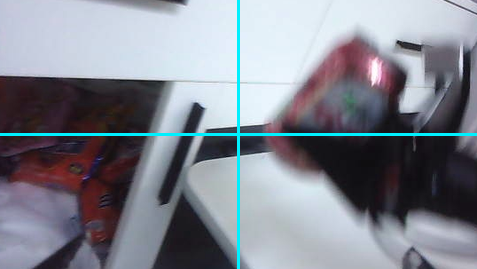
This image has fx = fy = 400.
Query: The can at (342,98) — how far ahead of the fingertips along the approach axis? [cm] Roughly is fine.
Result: 17 centimeters.
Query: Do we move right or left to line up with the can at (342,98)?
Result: Right.
